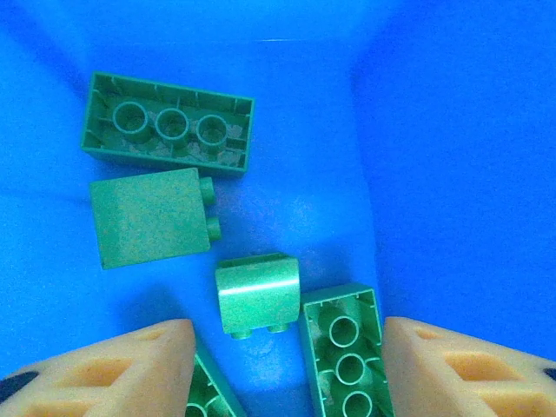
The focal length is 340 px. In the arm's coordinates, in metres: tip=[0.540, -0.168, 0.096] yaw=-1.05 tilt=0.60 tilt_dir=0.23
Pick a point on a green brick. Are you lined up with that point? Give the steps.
Green brick: pixel (142, 122)
Spot straight below the gripper: (267, 312)
Gap right in the picture: about -0.052 m
Gap up in the picture: about 0.077 m
Picture right, in the arm's axes = (cos(yaw), sin(yaw)) = (cos(-1.05), sin(-1.05)) = (0.498, -0.867)
Picture up, in the arm's axes = (-sin(yaw), cos(yaw)) = (0.867, 0.498)
Move = gap right * picture right + gap up * picture up = -0.052 * (0.498, -0.867) + 0.077 * (0.867, 0.498) = (0.041, 0.083) m
New position = tip + move = (0.540, -0.168) + (0.041, 0.083) = (0.581, -0.085) m
Distance to move = sqrt(0.041^2 + 0.083^2) = 0.093 m
Lined up (within 0.02 m)? 0.093 >= 0.02, so no
